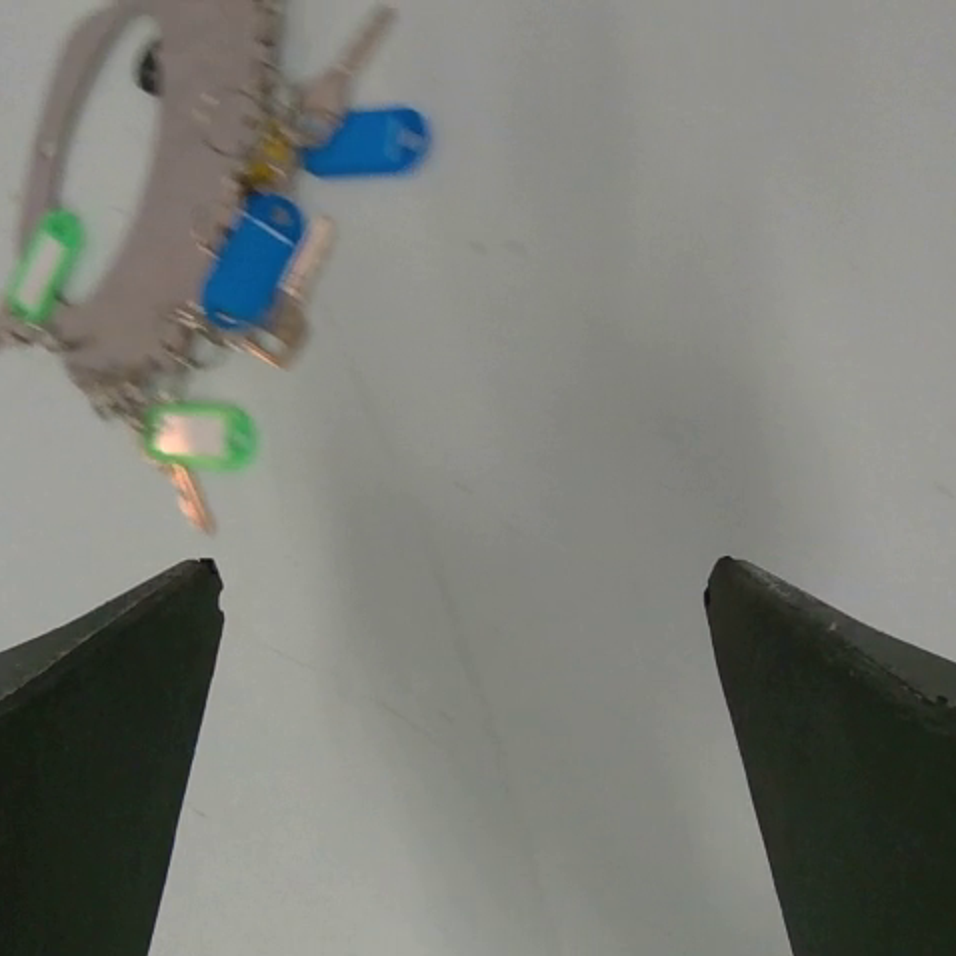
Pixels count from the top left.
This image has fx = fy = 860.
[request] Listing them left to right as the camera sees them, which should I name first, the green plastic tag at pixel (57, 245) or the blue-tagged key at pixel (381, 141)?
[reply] The green plastic tag.
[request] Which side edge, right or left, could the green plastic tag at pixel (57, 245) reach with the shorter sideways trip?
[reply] Left.
